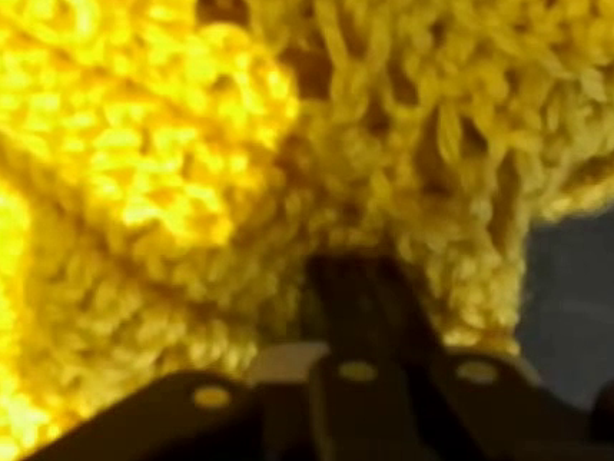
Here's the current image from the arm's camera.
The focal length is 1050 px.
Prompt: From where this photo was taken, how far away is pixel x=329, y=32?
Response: Somewhere near 0.155m.

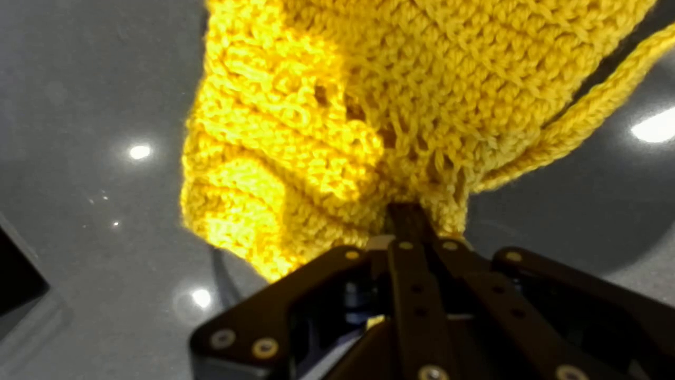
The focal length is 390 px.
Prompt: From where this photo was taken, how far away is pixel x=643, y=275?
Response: Somewhere near 0.175m.

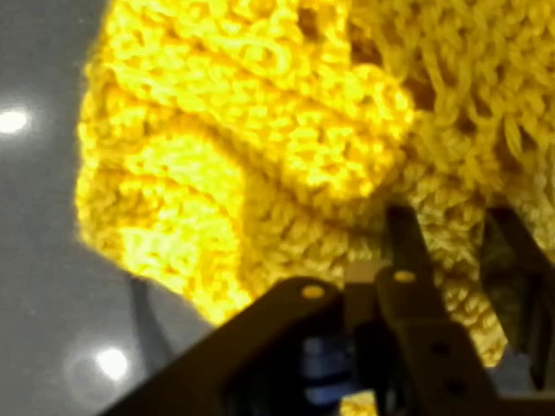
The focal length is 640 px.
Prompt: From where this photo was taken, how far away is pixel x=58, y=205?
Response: Somewhere near 0.235m.

